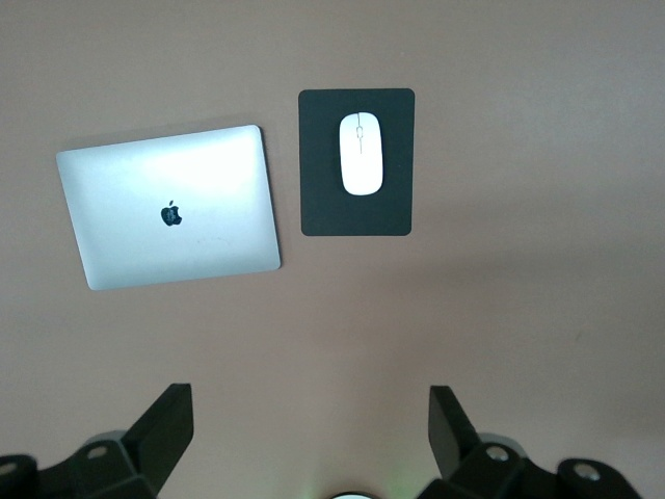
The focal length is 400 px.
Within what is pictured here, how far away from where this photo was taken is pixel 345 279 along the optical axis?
2.030 feet

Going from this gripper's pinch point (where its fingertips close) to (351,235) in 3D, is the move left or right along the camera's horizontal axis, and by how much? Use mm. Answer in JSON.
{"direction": "right", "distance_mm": 34}

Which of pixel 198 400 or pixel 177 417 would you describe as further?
pixel 198 400

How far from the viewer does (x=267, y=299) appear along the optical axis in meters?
0.627

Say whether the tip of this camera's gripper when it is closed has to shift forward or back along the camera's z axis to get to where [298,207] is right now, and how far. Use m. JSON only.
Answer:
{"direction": "forward", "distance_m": 0.434}

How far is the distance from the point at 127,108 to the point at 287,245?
0.990 ft

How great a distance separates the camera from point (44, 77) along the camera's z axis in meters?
0.568

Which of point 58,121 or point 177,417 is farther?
point 58,121

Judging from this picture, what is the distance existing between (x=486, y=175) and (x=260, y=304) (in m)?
0.391

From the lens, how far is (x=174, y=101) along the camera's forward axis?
57.1cm

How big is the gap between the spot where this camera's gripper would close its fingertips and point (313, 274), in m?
0.456

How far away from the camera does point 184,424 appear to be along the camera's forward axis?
0.481 ft

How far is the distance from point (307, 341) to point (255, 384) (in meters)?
0.114

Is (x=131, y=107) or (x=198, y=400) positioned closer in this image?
(x=131, y=107)

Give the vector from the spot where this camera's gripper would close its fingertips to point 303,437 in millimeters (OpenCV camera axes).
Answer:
(-43, 245, 509)

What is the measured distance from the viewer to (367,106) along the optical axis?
56.8 centimetres

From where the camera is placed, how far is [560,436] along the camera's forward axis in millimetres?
667

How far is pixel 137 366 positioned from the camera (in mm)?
653

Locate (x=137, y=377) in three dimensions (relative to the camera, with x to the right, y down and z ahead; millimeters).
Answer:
(-325, 203, 657)

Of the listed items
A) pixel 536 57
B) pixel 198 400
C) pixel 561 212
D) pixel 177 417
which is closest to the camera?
pixel 177 417

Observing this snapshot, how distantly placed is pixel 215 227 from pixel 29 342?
1.216ft

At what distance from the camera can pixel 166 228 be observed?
0.600m

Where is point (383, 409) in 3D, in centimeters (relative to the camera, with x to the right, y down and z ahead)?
(7.9, 25.5, 66.1)

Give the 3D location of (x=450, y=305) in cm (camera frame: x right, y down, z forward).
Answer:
(17.8, 7.9, 62.5)

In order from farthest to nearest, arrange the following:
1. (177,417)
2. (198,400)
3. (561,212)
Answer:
(198,400), (561,212), (177,417)

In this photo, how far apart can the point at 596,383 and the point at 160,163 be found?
761 millimetres

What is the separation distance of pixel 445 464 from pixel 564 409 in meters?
0.658
